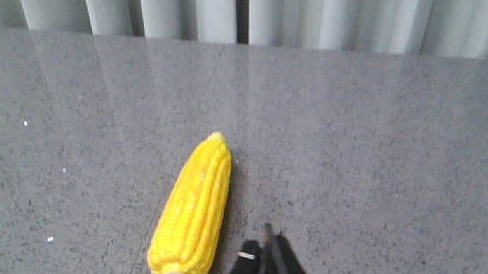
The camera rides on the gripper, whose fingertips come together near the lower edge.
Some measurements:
What side-to-side motion aligns the claw with the corn located at (185, 238)?
A) 5.8 cm right B) 5.8 cm left
B)
How much reach is still needed along the approach axis to get level with the corn located at (185, 238)?
A) 17.3 cm B) 33.8 cm C) 66.0 cm D) 129.0 cm
A)
